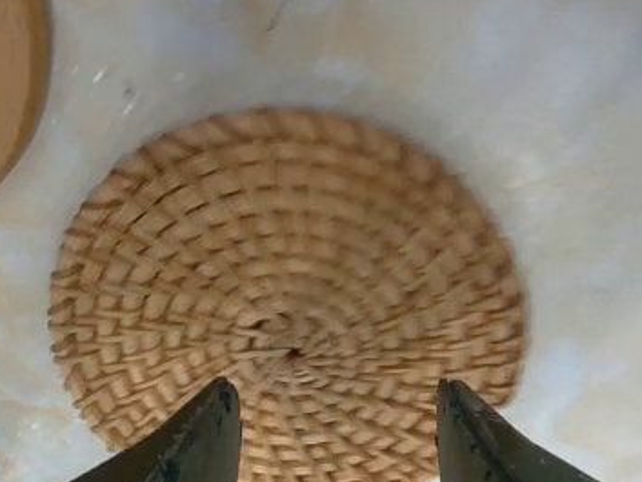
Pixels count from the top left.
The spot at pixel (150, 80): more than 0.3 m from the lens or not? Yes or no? no
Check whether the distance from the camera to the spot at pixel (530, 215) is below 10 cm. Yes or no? no
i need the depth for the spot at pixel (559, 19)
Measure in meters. 0.137 m
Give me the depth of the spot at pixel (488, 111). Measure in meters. 0.144 m
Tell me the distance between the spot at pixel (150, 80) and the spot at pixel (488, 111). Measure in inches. 2.6 in
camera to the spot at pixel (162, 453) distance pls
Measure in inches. 4.0 in
